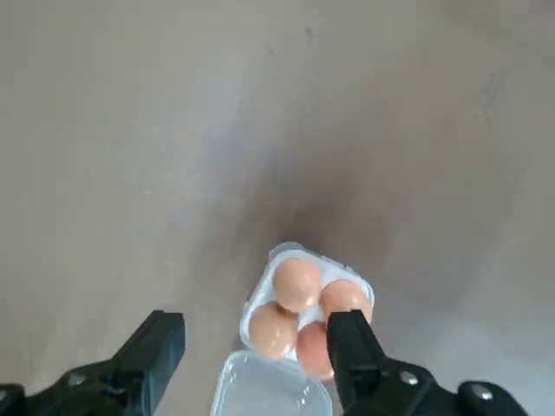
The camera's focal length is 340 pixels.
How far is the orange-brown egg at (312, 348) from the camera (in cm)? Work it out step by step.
Physical span ≈ 4.3 cm
Edge pixels: (308, 325), (318, 378)
Span in pixels = sqrt((318 - 308)^2 + (378 - 325)^2) = 54 px
Distance = focal length * physical span / span in pixels = 340 * 4.3 / 54 = 27.1 cm
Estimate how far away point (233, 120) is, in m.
0.29
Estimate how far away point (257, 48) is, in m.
0.28
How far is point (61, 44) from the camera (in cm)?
26.8
